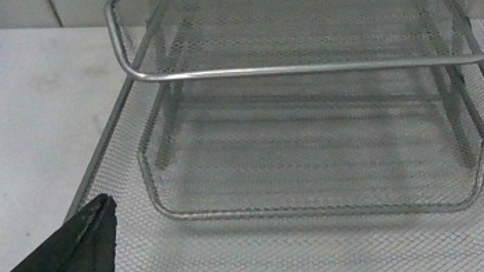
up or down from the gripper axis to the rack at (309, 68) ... down
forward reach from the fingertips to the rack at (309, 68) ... 8.6 inches
